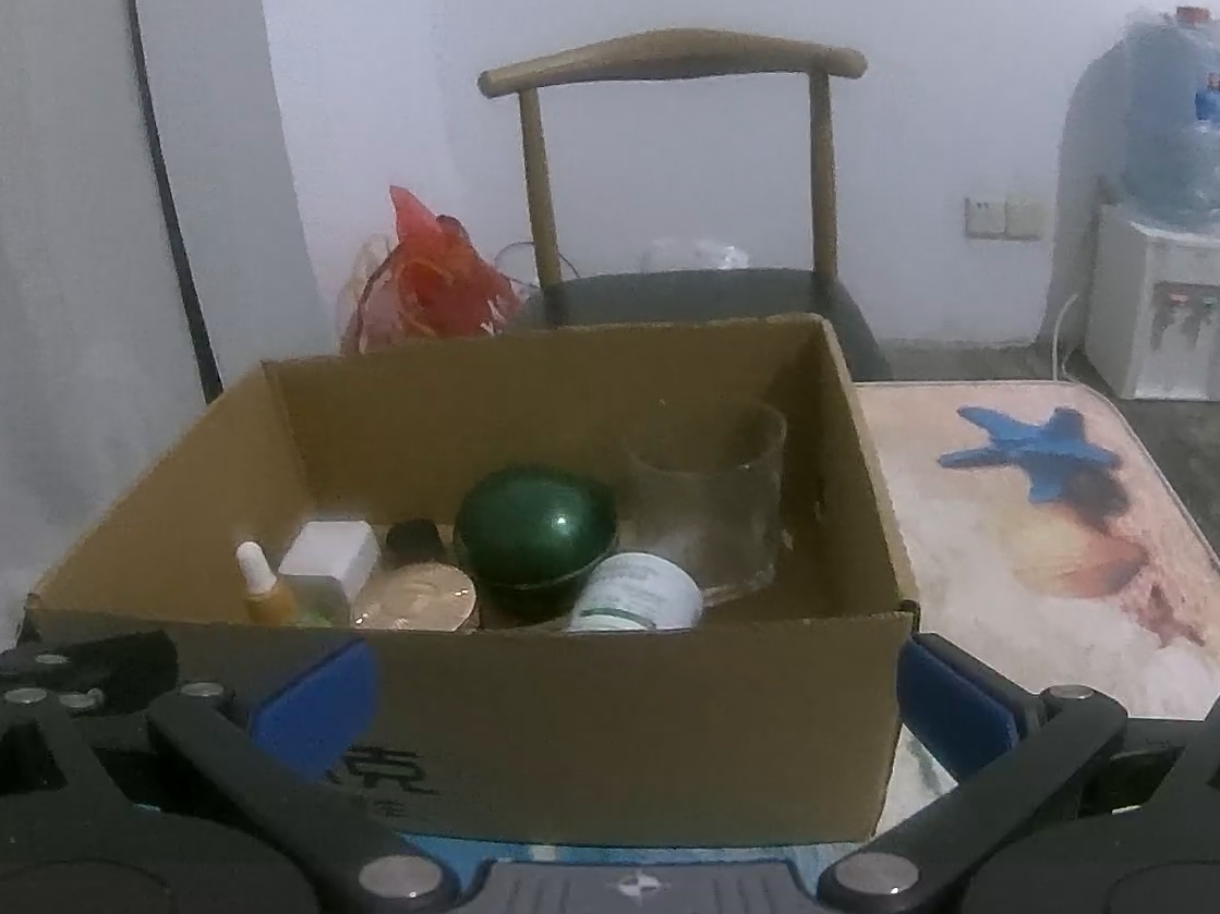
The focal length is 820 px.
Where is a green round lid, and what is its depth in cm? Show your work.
Position in the image: (528, 522)
Edge pixels: (455, 526), (616, 526)
Size in pixels = 616 − 455 = 161 px
Actual size ≈ 7.7 cm
Depth = focal length × actual size ÷ size in pixels = 820 × 7.7 ÷ 161 = 39.2 cm
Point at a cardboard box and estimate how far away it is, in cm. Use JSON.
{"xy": [746, 729], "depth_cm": 23.2}
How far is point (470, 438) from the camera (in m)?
0.437
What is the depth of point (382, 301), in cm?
127.1
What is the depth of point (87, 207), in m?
1.087
